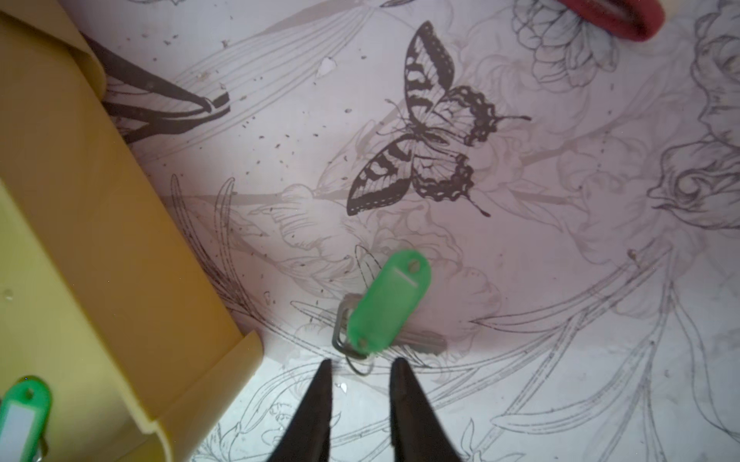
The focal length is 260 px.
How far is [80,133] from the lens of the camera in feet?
0.34

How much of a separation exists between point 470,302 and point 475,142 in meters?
0.07

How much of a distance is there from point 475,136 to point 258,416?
165 mm

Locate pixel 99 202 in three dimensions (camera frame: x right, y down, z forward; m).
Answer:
(-0.097, -0.009, 0.095)

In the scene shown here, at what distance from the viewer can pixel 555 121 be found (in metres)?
0.12

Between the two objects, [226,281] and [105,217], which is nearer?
[105,217]

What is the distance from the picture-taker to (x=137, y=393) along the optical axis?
0.07m

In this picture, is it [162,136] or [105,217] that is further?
[162,136]

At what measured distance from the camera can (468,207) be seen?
0.12 metres

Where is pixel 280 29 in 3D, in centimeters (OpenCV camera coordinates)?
(-4.1, -9.1, 12.8)

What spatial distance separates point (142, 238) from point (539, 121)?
17.8 cm

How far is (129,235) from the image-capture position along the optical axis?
10.0 cm

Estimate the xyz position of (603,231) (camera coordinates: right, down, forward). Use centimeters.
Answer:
(10.9, 0.2, 11.8)

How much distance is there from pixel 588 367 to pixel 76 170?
223 millimetres

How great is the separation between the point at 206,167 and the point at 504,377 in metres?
0.17

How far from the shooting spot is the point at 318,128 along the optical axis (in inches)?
4.99

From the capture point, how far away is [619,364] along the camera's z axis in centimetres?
11.8

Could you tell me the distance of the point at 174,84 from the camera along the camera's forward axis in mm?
132

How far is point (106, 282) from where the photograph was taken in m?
0.08

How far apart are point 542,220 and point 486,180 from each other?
3.1cm

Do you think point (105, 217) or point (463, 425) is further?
point (463, 425)
